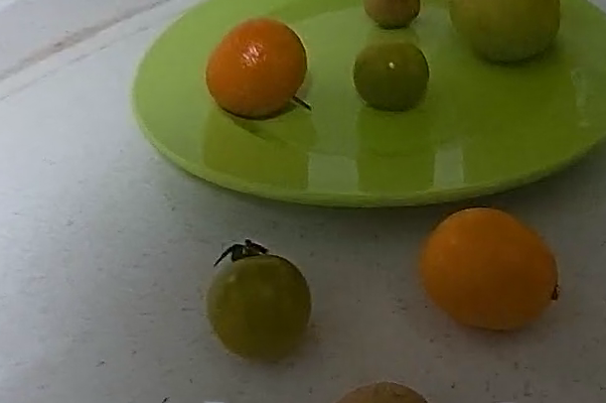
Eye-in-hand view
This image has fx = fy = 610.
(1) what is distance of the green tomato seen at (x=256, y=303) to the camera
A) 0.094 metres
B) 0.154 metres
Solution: B)
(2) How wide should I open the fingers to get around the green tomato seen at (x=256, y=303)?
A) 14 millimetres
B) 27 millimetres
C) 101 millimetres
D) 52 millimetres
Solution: B)
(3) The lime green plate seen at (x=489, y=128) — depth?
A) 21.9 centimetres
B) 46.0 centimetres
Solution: A)
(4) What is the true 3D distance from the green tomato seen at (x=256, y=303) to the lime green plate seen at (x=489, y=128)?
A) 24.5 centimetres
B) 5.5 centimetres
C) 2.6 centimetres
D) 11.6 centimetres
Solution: D)
